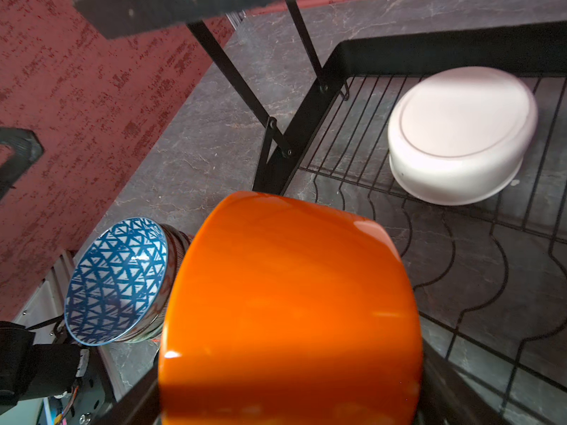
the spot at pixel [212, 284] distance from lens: 2.9 in.
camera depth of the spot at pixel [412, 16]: 13.9 in.
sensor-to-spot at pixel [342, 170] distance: 11.0 in.
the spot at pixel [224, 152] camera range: 17.6 in.
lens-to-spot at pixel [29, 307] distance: 22.2 in.
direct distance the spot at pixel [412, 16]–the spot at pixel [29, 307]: 36.4 in.
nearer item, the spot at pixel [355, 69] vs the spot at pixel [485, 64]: The spot at pixel [485, 64].
